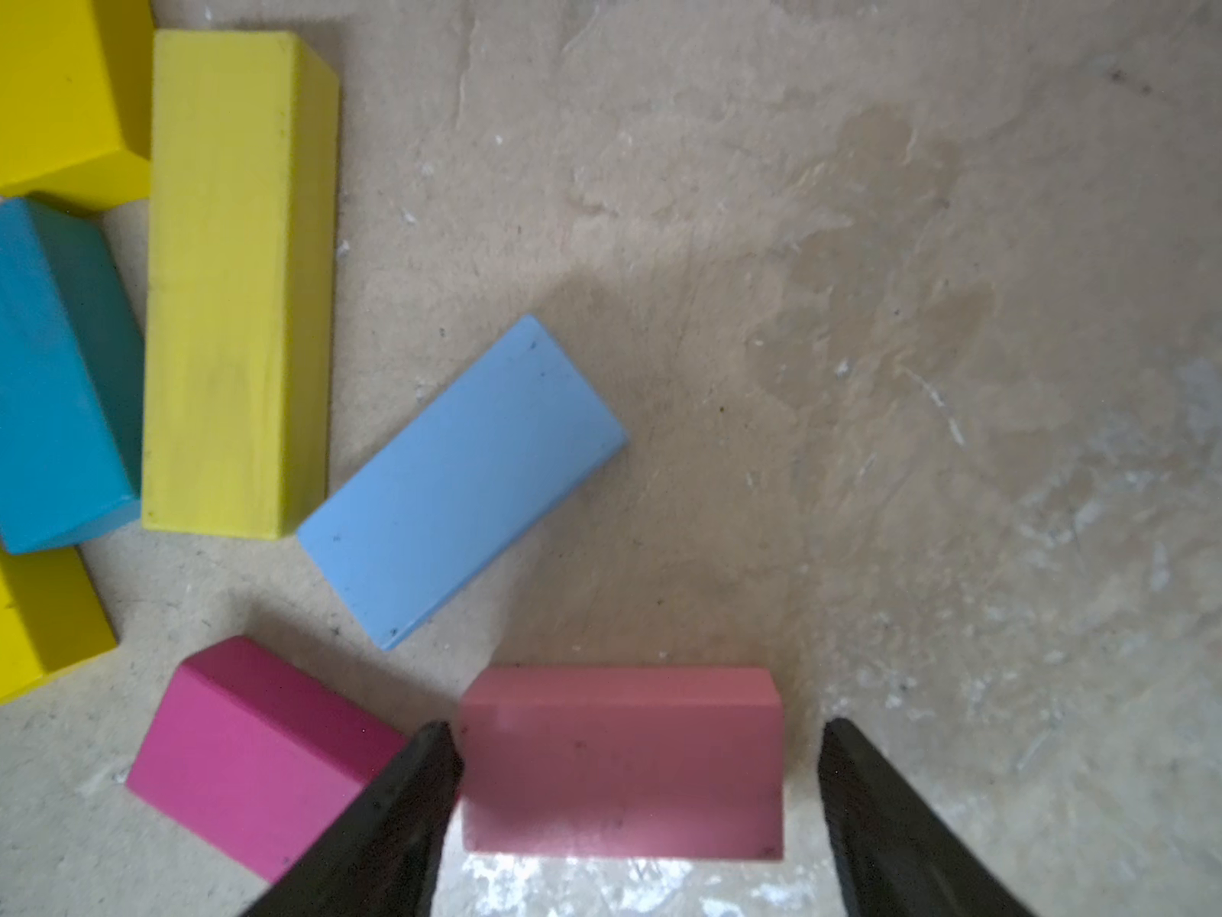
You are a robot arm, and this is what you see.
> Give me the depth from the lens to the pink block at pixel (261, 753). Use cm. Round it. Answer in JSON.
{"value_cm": 10}
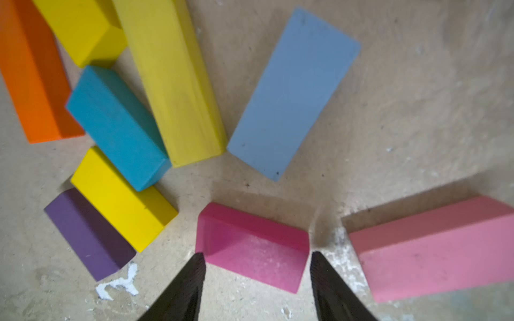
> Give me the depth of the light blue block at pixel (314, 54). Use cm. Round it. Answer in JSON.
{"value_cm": 7}
